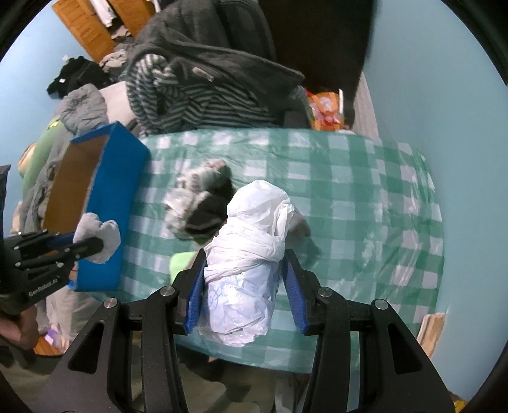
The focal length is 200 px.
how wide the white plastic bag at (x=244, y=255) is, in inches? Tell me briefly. The white plastic bag at (x=244, y=255) is roughly 1.6 in across.
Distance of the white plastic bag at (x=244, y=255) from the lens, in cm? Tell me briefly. From the viewpoint of this photo, the white plastic bag at (x=244, y=255) is 9.3 cm away.
